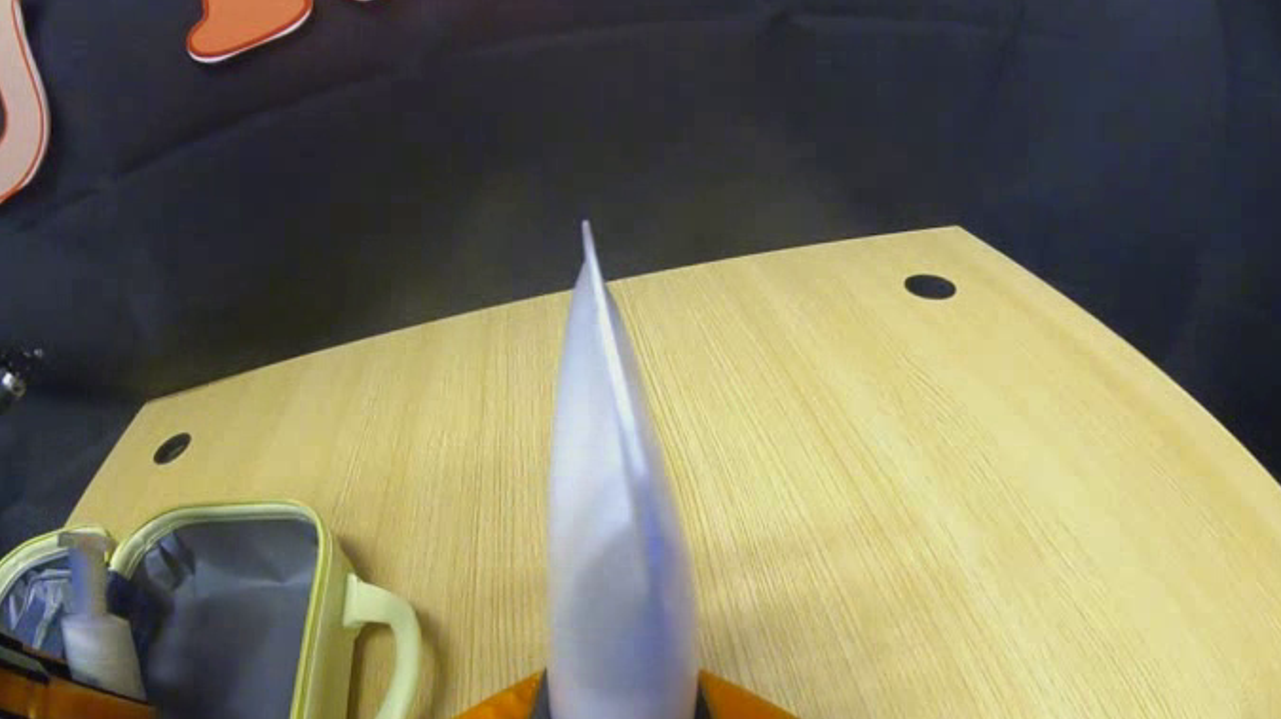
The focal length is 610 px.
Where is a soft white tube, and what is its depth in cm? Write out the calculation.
Location: (613, 553)
Endpoints: (547, 519), (678, 519)
Size in the image = 678 - 547 = 131 px
True size ≈ 2.4 cm
Distance = focal length * true size / size in the image = 610 * 2.4 / 131 = 11.2 cm
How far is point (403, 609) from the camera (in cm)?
30.8
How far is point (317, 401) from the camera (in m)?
0.590
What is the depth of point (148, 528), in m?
0.369
